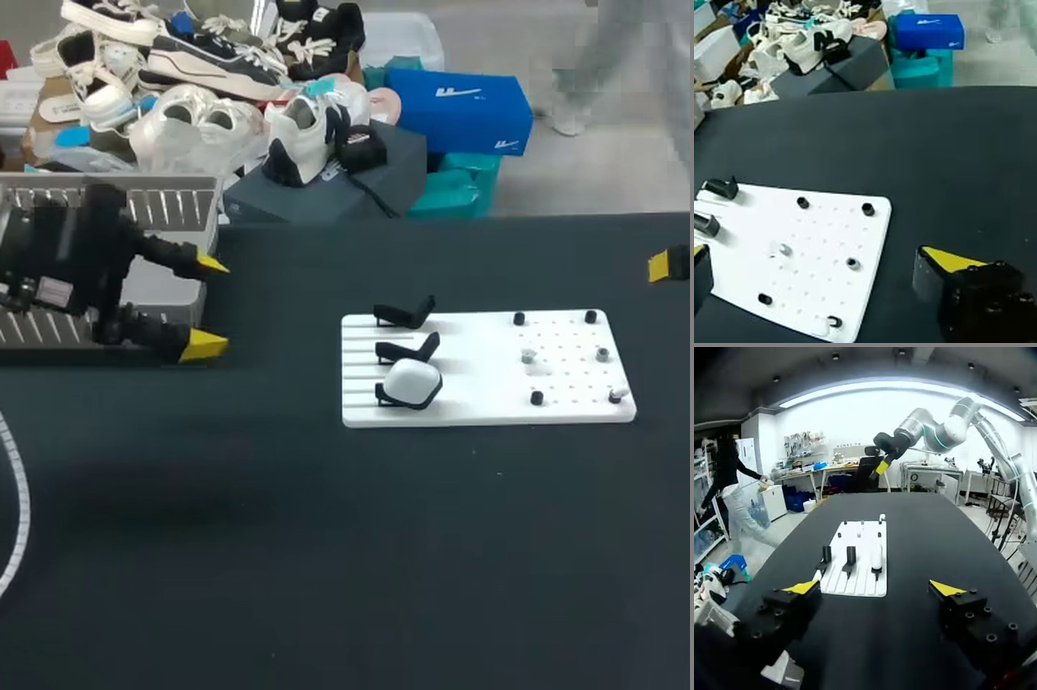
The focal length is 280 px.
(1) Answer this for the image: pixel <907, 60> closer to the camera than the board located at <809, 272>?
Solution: no
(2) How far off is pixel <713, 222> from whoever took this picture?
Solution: 30.7 centimetres
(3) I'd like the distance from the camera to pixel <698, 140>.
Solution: 49.8 centimetres
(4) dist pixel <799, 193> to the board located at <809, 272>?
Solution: 10.5 centimetres
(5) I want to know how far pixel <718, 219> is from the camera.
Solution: 34.4 centimetres
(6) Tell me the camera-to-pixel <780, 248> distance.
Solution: 28.6 centimetres
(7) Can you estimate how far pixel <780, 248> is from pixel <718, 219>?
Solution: 12.6 centimetres
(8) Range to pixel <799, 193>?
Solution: 33.7 centimetres
